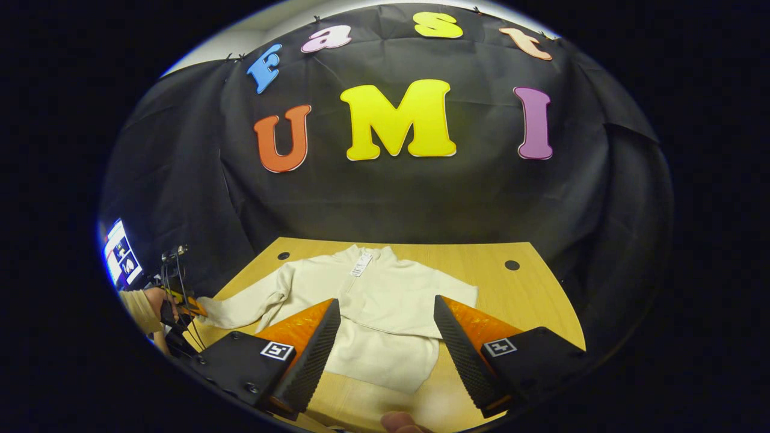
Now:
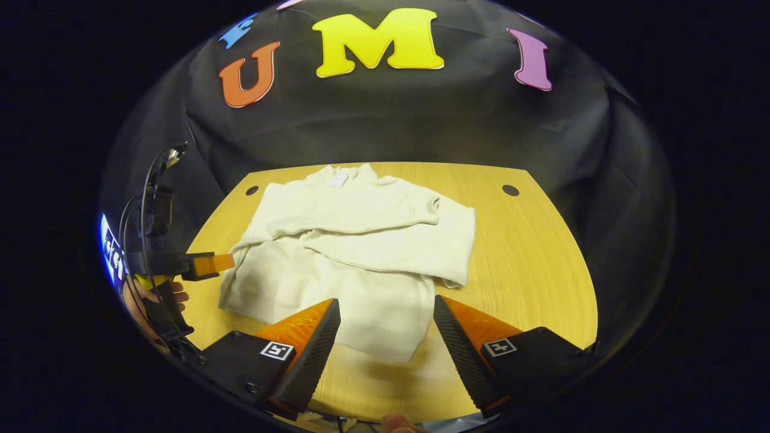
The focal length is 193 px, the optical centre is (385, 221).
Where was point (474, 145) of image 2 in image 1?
[482, 225]
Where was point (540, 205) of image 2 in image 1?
[539, 274]
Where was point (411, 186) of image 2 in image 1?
[425, 267]
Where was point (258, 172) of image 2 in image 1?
[289, 238]
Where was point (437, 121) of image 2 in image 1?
[449, 206]
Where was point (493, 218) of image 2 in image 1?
[493, 293]
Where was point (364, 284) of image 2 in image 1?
[383, 343]
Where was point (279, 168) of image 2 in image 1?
[309, 239]
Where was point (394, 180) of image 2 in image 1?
[411, 263]
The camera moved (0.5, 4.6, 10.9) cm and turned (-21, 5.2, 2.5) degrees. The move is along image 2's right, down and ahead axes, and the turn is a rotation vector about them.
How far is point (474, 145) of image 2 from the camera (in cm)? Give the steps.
Same point in image 1: (482, 225)
Lens distortion: too large to triangulate
Estimated depth ≈ 56.2 cm
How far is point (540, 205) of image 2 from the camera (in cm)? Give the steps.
Same point in image 1: (539, 274)
Lens distortion: too large to triangulate
Estimated depth ≈ 44.3 cm
